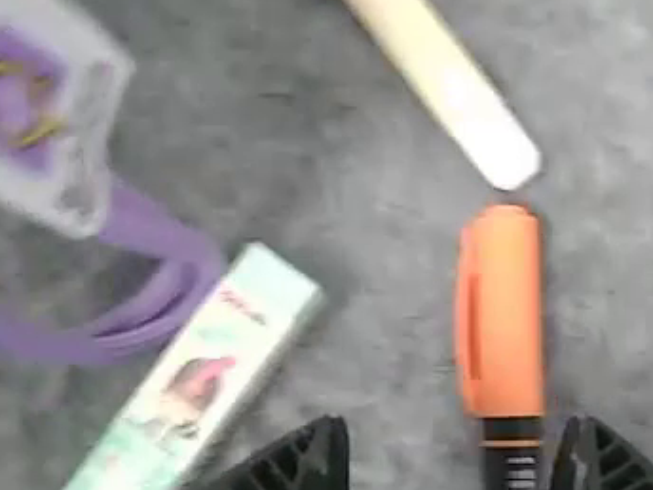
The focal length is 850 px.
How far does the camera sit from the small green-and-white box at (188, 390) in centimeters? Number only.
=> 16.2
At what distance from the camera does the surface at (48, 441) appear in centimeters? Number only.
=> 17.9
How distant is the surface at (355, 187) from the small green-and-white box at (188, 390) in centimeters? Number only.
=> 5.5
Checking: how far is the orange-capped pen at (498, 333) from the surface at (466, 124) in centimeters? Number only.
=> 4.4
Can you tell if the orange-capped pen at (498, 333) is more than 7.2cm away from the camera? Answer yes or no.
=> Yes
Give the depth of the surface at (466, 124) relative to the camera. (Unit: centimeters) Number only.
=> 17.6
